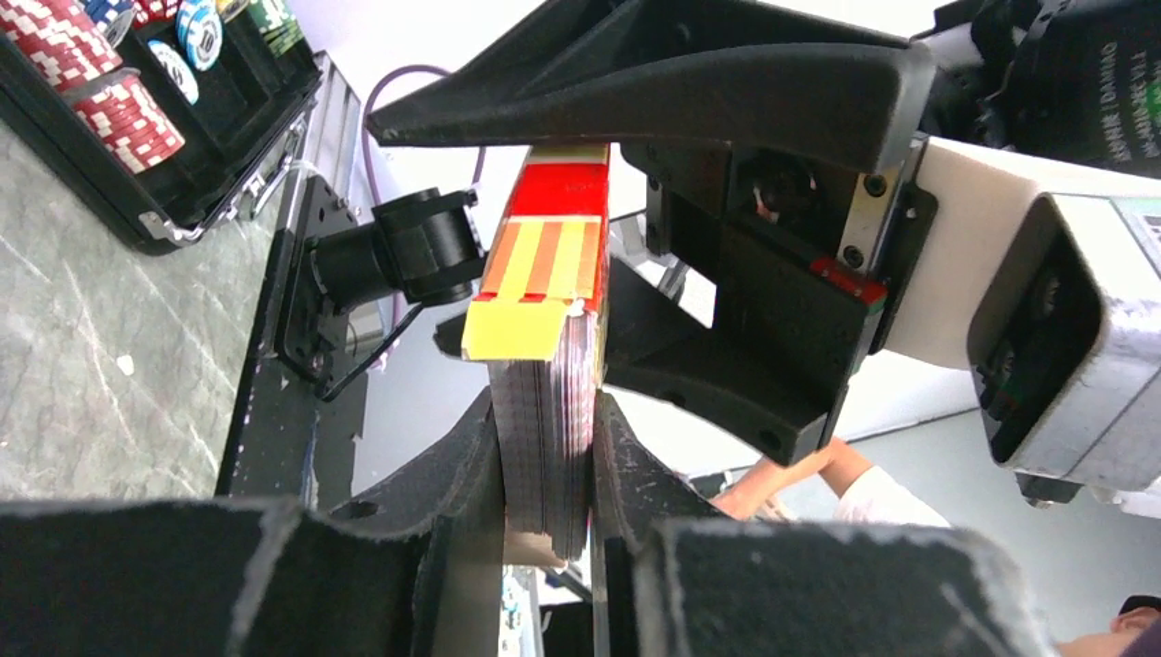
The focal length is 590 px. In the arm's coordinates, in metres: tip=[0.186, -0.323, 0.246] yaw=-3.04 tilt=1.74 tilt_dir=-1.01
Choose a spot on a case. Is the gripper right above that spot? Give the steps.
Case: at (206, 164)
Going straight down, the gripper lands at: (554, 401)
Offset right in the picture ≈ -0.105 m
Offset up in the picture ≈ 0.249 m
Picture right, in the arm's axes = (cos(yaw), sin(yaw)) = (cos(-3.04), sin(-3.04)) = (-0.995, -0.101)
Picture up, in the arm's axes = (-sin(yaw), cos(yaw)) = (0.101, -0.995)
Move = offset right × picture right + offset up × picture up = -0.105 × (-0.995, -0.101) + 0.249 × (0.101, -0.995) = (0.130, -0.237) m
Goal = tip + move = (0.186, -0.323) + (0.130, -0.237) = (0.316, -0.560) m
Length of the move = √(0.130² + (-0.237)²) = 0.270 m
Lined up (within 0.02 m)? 0.270 ≥ 0.02, so no
